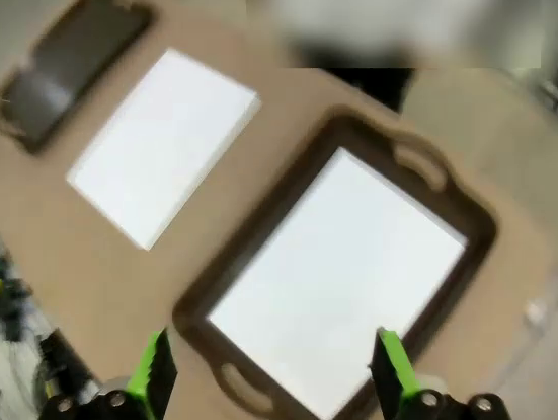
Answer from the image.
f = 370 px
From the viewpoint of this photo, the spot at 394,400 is 10cm away.
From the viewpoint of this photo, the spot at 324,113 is 54cm away.
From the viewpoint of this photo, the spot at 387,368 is 10cm away.
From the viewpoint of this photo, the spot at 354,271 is 47cm away.
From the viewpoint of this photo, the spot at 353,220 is 48cm away.
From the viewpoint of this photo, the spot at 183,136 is 56cm away.
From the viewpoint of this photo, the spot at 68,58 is 66cm away.
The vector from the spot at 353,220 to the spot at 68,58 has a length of 69cm.
